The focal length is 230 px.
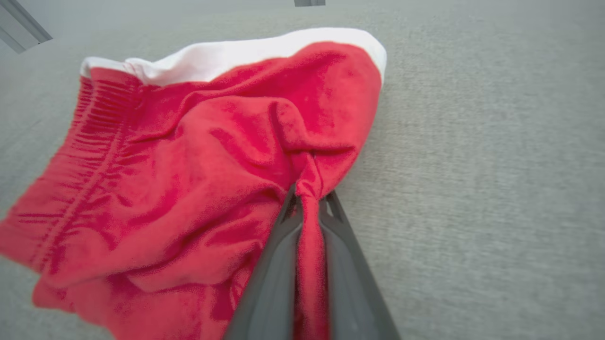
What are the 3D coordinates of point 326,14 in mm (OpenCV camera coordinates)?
(24, -152, 227)

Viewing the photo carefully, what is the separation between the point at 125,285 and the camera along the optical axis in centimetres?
10.2

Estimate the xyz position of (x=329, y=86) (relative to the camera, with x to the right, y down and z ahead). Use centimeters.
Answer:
(1.3, -4.1, 11.5)

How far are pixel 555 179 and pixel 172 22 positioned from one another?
1.251ft

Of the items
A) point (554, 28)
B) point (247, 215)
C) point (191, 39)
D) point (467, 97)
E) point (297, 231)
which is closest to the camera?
point (297, 231)

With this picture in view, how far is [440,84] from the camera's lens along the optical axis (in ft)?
0.477

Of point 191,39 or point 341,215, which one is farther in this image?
point 191,39

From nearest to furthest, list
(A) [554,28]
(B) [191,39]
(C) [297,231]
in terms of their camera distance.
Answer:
(C) [297,231], (A) [554,28], (B) [191,39]

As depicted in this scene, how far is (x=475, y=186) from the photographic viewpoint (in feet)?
0.350

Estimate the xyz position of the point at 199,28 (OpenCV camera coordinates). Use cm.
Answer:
(-11.4, -15.6, 25.4)

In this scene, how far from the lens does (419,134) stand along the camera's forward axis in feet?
0.416

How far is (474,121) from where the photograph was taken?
0.415 ft

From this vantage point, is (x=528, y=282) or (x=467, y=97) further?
(x=467, y=97)

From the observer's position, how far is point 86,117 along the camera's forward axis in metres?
0.148

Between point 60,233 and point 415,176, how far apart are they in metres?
0.186

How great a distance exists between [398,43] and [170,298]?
21.6cm

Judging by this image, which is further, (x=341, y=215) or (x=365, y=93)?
(x=365, y=93)

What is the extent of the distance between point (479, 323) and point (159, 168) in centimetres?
16.1

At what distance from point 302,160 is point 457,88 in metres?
0.110

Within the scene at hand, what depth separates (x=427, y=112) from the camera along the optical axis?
0.440 feet

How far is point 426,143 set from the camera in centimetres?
12.3

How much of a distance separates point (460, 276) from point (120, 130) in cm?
20.7

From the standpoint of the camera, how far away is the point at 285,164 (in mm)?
115
